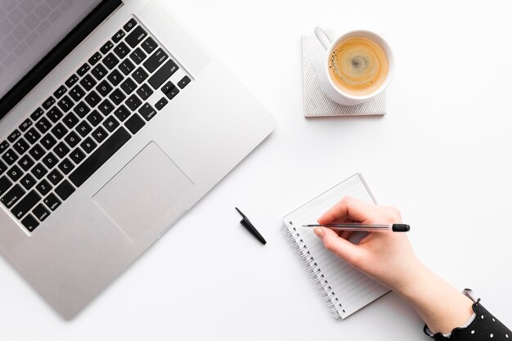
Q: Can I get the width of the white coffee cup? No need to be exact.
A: 0.09 meters.
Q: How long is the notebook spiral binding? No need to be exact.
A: 0.14 meters.
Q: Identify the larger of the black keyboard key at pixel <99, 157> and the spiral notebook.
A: The spiral notebook.
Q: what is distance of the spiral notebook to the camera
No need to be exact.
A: 0.86 meters.
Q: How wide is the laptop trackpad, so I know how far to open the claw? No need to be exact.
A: 0.10 meters.
